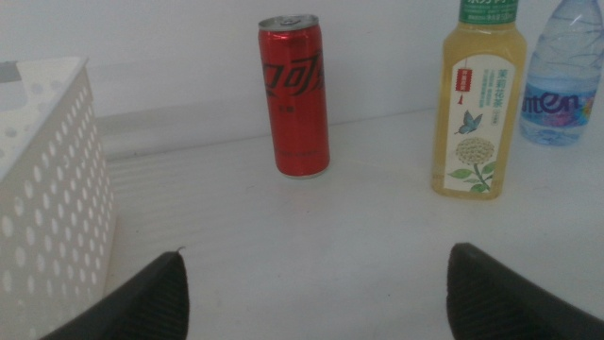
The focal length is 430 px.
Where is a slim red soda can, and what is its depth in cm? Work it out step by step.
Pixel: (294, 94)
Endpoints: (267, 98), (325, 93)
Size in pixels = √((325 − 267)² + (98 − 93)²) = 58 px
True size ≈ 5.2 cm
Depth = focal length × true size / size in pixels = 430 × 5.2 / 58 = 38.6 cm
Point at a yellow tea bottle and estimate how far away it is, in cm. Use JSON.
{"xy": [478, 106], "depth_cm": 32.9}
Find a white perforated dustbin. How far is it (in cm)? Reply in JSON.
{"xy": [42, 190], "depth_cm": 22.3}
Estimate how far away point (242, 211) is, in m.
0.39
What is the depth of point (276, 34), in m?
0.35
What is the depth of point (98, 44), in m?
0.44
